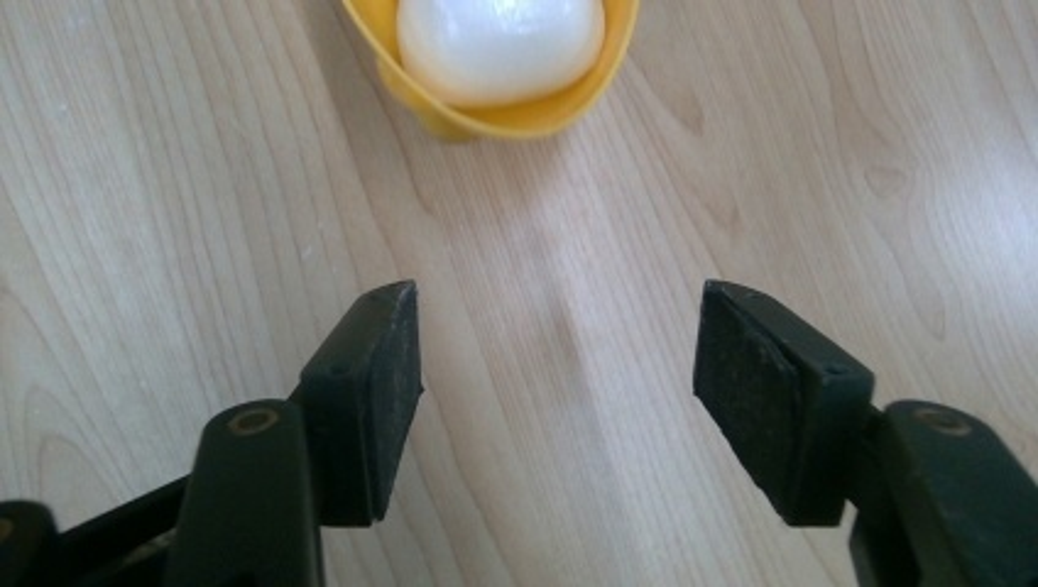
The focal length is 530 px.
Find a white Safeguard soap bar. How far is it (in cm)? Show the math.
Pixel: (490, 52)
Edges: (402, 53), (598, 53)
Size in the image = 598 - 402 = 196 px
Actual size ≈ 4.7 cm
Depth = focal length * actual size / size in the image = 530 * 4.7 / 196 = 12.7 cm
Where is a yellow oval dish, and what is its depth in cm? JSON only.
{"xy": [534, 118], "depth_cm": 13.0}
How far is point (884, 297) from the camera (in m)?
0.182
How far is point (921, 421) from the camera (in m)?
0.065
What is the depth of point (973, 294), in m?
0.185
